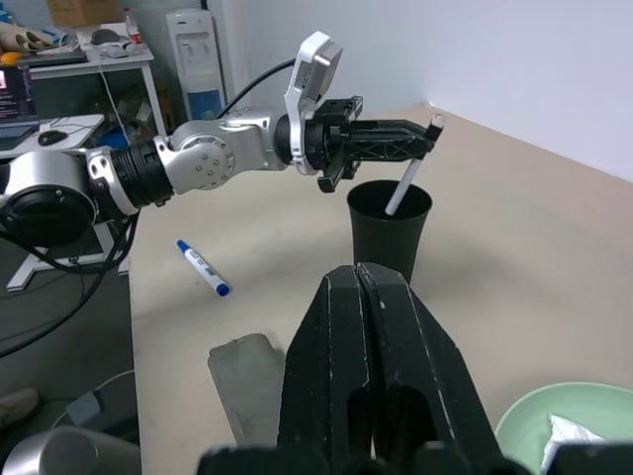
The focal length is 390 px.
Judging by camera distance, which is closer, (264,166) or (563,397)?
(563,397)

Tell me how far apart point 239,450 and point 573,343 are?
405 millimetres

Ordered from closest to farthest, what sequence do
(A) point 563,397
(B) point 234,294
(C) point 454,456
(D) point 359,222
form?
(C) point 454,456
(A) point 563,397
(D) point 359,222
(B) point 234,294

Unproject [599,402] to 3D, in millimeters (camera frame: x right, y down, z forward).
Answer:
(216, 122, 290)

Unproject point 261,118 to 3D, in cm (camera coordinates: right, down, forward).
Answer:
(-4.7, -11.3, 36.4)

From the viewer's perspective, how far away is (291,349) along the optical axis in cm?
7.0

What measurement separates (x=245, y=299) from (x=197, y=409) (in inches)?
5.22

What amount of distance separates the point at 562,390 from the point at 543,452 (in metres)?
0.05

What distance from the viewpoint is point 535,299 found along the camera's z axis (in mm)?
410

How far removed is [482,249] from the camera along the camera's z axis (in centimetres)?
48.3

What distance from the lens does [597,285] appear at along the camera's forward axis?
0.42 metres

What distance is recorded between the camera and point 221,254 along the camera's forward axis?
0.50m

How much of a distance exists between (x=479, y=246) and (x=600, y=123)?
368mm

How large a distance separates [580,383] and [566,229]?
0.938 ft

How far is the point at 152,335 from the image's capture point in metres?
0.39

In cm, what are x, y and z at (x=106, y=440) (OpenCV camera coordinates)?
(-23.8, 23.4, 44.7)

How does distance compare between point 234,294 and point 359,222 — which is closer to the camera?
point 359,222

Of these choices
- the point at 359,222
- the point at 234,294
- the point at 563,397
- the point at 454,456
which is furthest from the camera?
the point at 234,294

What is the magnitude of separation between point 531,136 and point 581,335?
0.53 m

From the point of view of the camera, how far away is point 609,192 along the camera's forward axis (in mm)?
586

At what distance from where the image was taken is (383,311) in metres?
0.07

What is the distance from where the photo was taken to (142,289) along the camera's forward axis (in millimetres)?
451

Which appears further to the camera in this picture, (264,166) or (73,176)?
(264,166)
